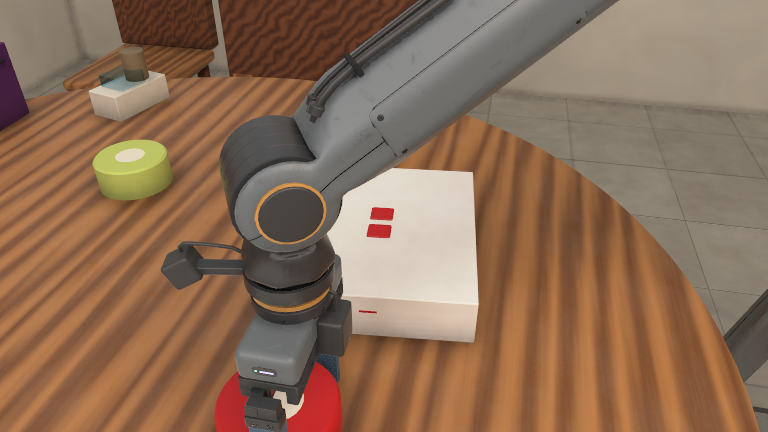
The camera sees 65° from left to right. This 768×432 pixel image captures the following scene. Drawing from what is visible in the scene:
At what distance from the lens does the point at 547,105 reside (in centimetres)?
302.5

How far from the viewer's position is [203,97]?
1.238m

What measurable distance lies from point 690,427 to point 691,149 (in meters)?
2.362

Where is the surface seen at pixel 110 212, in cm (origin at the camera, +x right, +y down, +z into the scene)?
(-40.5, -0.5, 89.5)

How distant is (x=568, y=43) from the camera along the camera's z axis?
2.941 metres

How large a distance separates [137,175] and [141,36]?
4.948 feet

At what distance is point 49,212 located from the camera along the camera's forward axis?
89.5 cm

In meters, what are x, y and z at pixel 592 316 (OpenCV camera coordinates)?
(0.247, 0.119, 0.717)

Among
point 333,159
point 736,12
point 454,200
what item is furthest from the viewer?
point 736,12

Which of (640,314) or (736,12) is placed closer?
(640,314)

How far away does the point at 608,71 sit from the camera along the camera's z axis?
2976mm

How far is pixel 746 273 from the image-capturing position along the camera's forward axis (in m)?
1.959

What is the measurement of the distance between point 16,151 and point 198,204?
1.293ft

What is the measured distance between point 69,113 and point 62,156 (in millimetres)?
182

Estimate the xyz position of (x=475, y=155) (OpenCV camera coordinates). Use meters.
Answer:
(0.157, -0.104, 1.038)

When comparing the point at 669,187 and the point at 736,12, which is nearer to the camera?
the point at 669,187

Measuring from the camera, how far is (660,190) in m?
2.372

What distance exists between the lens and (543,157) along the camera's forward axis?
103.3 cm

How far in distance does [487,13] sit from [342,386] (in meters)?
0.414

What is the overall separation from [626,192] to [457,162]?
1.573 meters

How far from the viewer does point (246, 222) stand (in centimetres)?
38.4

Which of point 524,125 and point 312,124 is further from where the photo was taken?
point 524,125

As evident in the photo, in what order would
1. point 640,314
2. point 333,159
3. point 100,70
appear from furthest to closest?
point 100,70 > point 640,314 > point 333,159
